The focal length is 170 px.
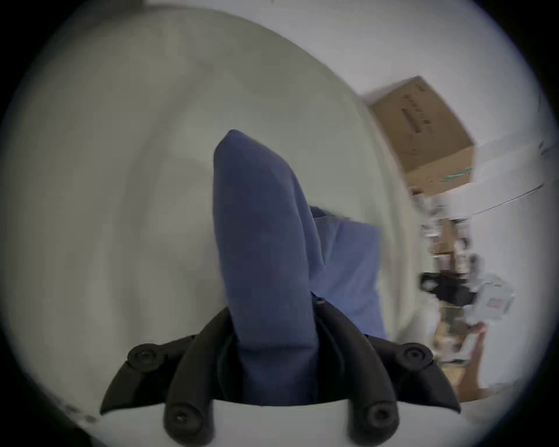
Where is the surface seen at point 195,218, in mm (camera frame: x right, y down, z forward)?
(-64, -5, 116)

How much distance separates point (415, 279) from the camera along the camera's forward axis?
391 mm

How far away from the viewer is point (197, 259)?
0.360 feet

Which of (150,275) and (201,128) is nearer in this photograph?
(150,275)

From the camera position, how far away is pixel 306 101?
0.910 ft

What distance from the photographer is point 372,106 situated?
0.852 metres

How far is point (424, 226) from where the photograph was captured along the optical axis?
2.235 feet

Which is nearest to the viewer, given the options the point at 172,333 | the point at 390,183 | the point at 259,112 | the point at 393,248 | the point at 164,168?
the point at 172,333

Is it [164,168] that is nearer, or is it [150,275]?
[150,275]

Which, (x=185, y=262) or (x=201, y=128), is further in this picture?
(x=201, y=128)

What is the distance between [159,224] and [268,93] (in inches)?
9.77

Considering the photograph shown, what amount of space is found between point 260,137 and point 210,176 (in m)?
0.083

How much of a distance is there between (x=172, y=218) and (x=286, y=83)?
1.098 ft

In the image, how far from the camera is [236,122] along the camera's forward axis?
160mm

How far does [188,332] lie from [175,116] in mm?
190

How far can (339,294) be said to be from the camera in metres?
0.175

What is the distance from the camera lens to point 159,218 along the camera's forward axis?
100mm

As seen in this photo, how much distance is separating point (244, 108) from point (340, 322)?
0.232 metres

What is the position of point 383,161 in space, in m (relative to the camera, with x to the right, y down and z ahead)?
(0.353, -0.216, 0.469)

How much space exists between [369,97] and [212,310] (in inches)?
52.38

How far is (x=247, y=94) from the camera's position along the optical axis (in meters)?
0.185

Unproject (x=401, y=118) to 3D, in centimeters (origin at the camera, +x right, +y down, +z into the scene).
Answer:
(73.2, -63.8, 68.7)

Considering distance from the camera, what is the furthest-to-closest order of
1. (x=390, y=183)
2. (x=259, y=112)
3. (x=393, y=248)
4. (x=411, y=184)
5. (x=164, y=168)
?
1. (x=411, y=184)
2. (x=390, y=183)
3. (x=393, y=248)
4. (x=259, y=112)
5. (x=164, y=168)
